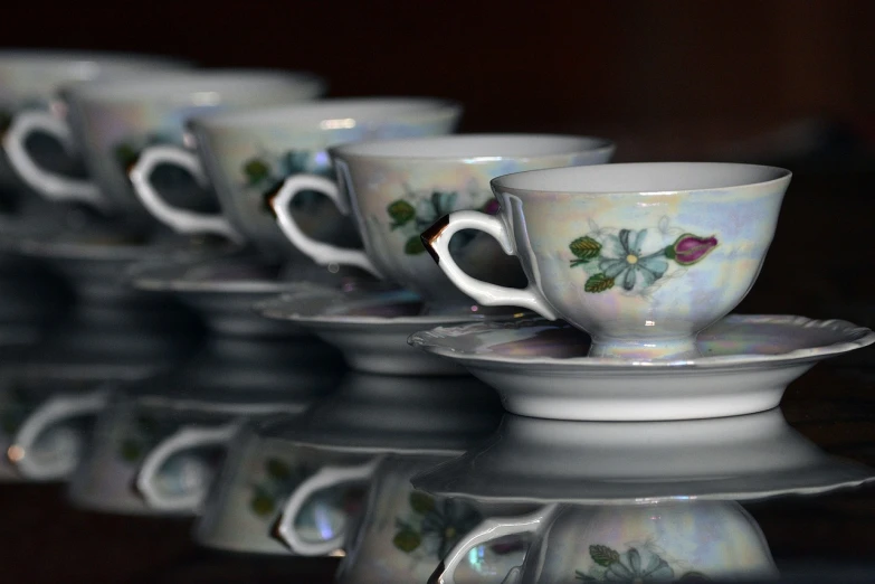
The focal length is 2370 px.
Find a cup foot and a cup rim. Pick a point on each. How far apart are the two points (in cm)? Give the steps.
Cup foot: at (646, 349), depth ≈ 66.0 cm
Cup rim: at (624, 171), depth ≈ 68.9 cm
Difference in the image plane ≈ 5.1 cm
Depth difference = 68.9 - 66.0 = 2.9 cm
Straight-line distance = √(difference in the image plane² + depth difference²) = √(5.1² + 2.9²) = 5.9 cm
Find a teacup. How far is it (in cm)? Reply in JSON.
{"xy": [627, 250], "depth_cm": 63.9}
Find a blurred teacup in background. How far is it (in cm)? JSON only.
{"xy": [276, 160], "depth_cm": 81.3}
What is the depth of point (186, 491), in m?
0.633
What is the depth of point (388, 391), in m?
0.713
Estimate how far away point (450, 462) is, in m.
0.631
